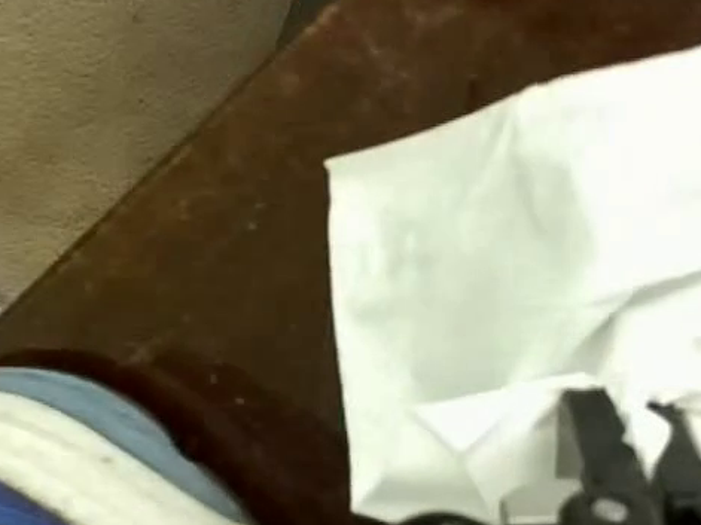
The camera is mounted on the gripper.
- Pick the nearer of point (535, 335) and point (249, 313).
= point (535, 335)
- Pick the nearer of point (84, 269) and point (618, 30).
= point (618, 30)
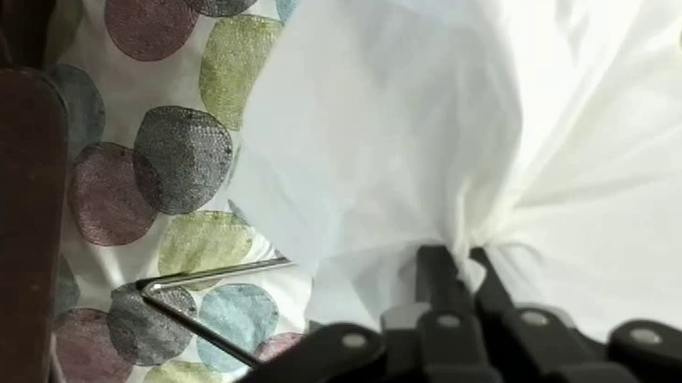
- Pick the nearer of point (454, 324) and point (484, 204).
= point (454, 324)
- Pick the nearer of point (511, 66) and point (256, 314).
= point (511, 66)
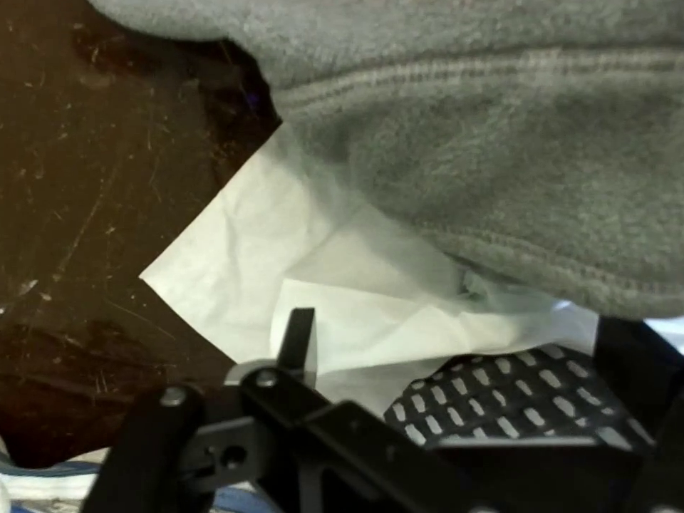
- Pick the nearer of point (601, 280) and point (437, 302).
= point (601, 280)
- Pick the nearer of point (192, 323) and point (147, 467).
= point (147, 467)
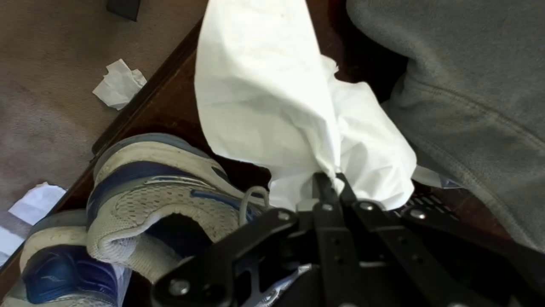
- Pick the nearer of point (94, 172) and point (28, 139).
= point (94, 172)
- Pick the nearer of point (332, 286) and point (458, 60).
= point (332, 286)
